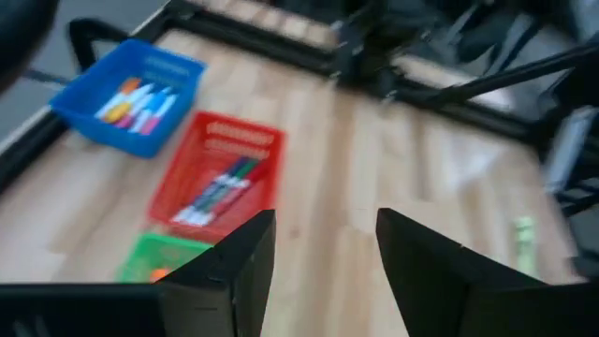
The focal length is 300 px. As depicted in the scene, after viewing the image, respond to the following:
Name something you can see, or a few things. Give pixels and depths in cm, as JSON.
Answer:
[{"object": "red basket", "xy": [217, 178], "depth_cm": 36.1}, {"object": "yellow-green marker", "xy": [524, 240], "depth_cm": 42.4}, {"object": "blue basket", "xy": [134, 94], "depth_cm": 40.5}]

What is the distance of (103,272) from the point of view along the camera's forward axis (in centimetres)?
28.5

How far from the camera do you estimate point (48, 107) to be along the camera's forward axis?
0.361 meters

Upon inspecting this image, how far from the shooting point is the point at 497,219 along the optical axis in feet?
1.486

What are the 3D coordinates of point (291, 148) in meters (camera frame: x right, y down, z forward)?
(-0.014, -0.033, 0.439)

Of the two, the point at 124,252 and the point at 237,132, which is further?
the point at 237,132

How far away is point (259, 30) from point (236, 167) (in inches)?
12.81

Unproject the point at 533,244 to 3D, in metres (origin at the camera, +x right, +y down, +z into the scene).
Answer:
(0.338, 0.107, 0.437)

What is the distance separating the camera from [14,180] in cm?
31.5

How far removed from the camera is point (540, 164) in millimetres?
567

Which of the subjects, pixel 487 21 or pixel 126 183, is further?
pixel 487 21

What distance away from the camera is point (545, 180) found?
1.767 ft

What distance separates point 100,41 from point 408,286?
549 mm

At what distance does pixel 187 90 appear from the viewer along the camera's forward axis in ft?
1.292

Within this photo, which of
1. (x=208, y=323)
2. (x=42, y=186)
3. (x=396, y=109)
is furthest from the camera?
(x=396, y=109)

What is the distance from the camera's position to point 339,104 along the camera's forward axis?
1.723 ft

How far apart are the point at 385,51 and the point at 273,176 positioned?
1.049 feet

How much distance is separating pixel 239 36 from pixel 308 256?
0.416 meters
